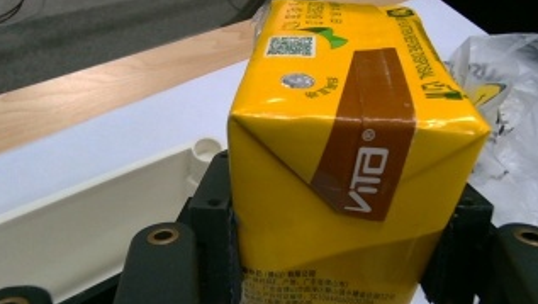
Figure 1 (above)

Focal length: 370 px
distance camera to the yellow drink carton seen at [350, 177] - 65 mm
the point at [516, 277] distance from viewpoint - 59 mm
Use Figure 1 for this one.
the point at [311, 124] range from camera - 60 mm
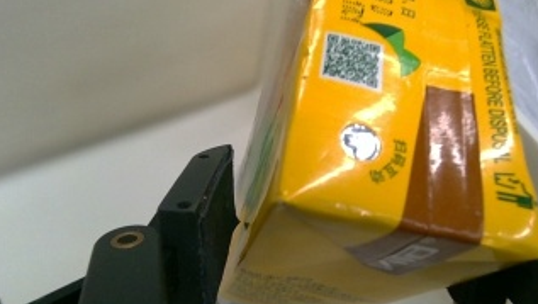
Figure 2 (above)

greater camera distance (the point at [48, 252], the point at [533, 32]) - the point at [533, 32]
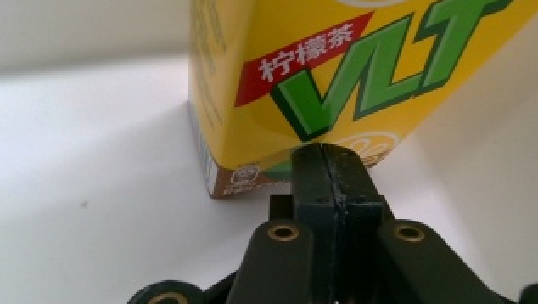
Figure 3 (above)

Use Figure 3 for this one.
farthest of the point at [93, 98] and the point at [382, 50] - the point at [93, 98]
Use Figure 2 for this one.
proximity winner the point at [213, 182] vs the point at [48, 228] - the point at [213, 182]
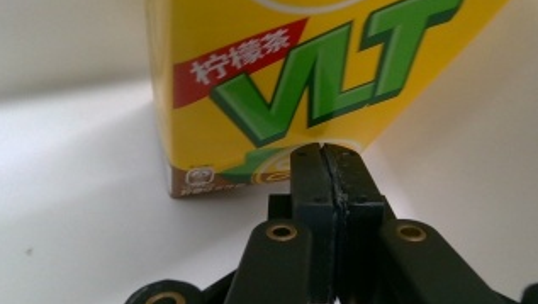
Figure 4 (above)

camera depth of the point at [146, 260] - 110 mm
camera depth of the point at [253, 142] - 96 mm
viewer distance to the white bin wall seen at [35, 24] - 110 mm
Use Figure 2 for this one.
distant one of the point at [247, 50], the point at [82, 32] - the point at [247, 50]
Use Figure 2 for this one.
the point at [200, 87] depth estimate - 169 mm
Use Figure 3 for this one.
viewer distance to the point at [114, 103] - 148 mm
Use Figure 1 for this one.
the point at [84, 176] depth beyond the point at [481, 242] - 200 mm
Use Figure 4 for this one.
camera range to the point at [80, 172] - 117 mm
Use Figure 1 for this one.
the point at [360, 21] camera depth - 92 mm
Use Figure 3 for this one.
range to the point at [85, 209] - 127 mm
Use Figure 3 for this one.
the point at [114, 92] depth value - 150 mm
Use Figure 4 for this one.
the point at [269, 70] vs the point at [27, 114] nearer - the point at [269, 70]
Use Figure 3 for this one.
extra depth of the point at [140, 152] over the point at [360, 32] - 60 mm
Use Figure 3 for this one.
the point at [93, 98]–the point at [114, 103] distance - 8 mm
